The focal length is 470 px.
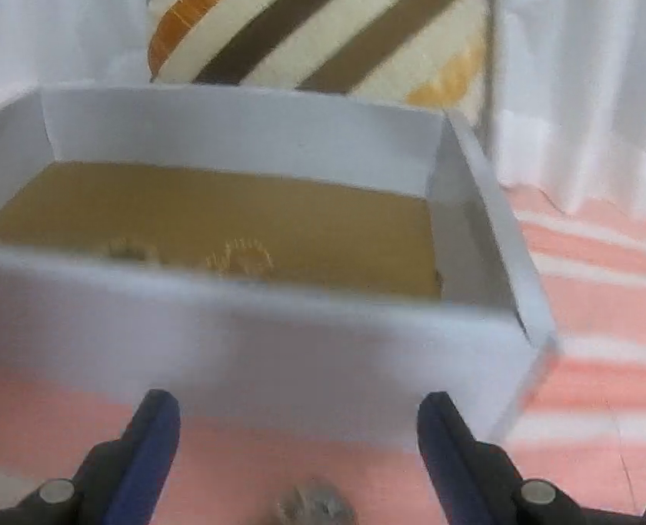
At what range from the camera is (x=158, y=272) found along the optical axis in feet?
0.689

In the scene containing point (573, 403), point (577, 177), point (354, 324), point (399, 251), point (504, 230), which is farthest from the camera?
point (577, 177)

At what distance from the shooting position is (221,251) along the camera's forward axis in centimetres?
38.4

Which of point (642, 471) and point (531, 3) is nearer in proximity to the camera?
point (642, 471)

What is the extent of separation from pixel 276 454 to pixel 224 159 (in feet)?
1.109

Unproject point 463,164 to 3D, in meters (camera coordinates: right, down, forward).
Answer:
(0.109, -0.076, 0.352)

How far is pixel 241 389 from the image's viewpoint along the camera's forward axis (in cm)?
23.4

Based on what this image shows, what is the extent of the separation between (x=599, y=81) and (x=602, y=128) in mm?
52

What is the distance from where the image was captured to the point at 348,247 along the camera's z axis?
1.332 feet

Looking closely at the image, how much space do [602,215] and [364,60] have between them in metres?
0.346

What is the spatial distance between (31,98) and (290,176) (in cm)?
31.2

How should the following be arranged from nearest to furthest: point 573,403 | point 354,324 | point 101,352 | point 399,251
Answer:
1. point 354,324
2. point 101,352
3. point 573,403
4. point 399,251

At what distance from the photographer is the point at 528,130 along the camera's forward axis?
1.638 feet

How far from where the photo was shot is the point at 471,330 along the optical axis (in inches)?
7.80

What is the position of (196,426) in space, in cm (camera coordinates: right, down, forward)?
(-7.2, 9.3, 25.2)

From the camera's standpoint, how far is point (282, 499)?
0.727 feet

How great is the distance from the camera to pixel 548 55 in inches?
17.94

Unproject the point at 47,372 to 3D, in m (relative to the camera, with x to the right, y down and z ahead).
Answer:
(-0.171, 0.069, 0.254)

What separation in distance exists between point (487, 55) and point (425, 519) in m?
0.456

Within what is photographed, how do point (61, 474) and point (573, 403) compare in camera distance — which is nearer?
point (61, 474)

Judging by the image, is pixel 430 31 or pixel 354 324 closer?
pixel 354 324

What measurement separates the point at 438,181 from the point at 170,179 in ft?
0.898

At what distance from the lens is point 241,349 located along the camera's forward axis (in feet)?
0.705
